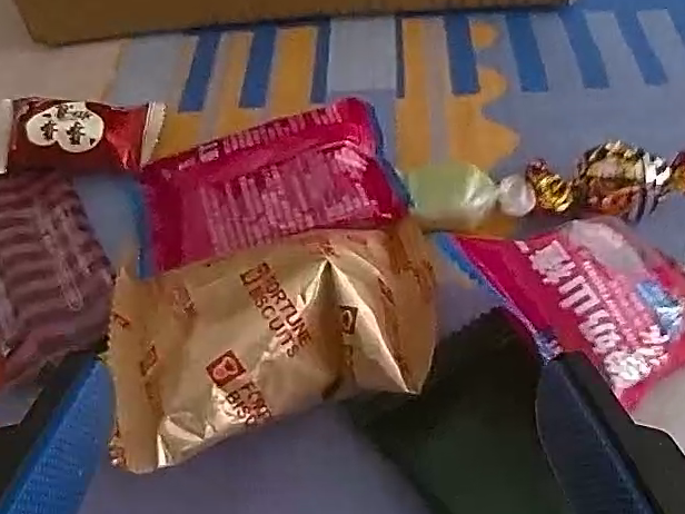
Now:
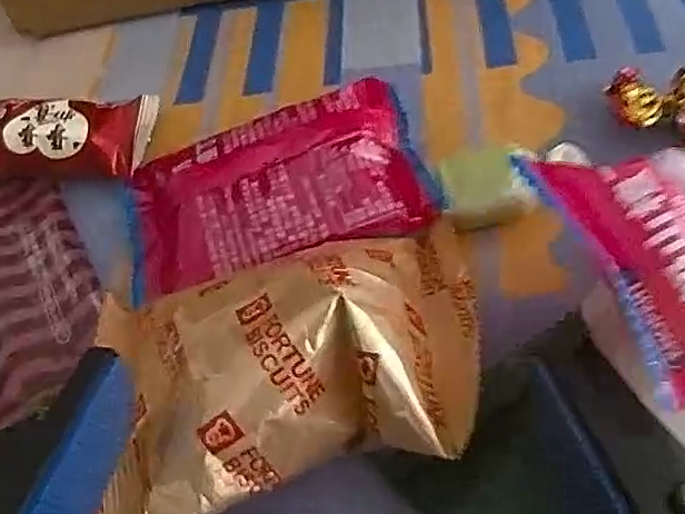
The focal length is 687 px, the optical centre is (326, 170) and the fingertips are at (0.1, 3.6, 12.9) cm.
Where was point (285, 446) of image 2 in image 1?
[276, 386]
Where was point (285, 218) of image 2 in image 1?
[276, 210]
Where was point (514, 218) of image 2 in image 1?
[463, 227]
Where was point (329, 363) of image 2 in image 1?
[316, 316]
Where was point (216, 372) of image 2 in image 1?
[222, 321]
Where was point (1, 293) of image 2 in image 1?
[18, 266]
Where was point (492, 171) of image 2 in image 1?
[452, 181]
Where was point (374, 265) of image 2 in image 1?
[352, 246]
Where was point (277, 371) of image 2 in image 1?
[274, 319]
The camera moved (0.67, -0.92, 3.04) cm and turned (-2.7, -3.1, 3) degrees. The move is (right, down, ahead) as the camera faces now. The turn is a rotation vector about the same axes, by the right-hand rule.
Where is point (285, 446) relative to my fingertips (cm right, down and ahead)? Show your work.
In image 1: (276, 386)
Lens distortion: too large to triangulate
Estimated depth ≈ 11.4 cm
Right of the camera ≈ -0.7 cm
Down from the camera ≈ 4.9 cm
From the fingertips = (right, down, depth) - fingertips = (-0.7, 4.9, 11.4) - (0.1, 3.6, 12.9) = (-0.8, 1.3, -1.5) cm
If I closed now, would that point be between the fingertips? yes
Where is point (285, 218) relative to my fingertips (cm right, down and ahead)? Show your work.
In image 1: (276, 210)
Lens distortion: small
Without the rotation = (276, 210) rotated by (2.7, 3.1, -3) degrees = (315, 179)
Shift in y = 179 - 218 = -39 px
Pixels from centre = 179 - 170 = 9 px
Depth = (focal length · move down - pixels from centre · move ahead) / shift = (687 · (-0.92) - 9 · 3.04) / (-39) = (-632.04 - 27.36) / (-39) = -659.4 / (-39) = 16.9 cm
Right of the camera = (x - centre x) · depth / focal length = (285 - 326) · 16.9 / 687 = -1.0 cm
Down from the camera = (y - centre y) · depth / focal length = (218 - 170) · 16.9 / 687 = 1.2 cm
From the fingertips = (right, down, depth) - fingertips = (-1.0, 1.2, 16.9) - (0.1, 3.6, 12.9) = (-1.1, -2.4, 4.0) cm
If I closed now, would that point be between the fingertips? no
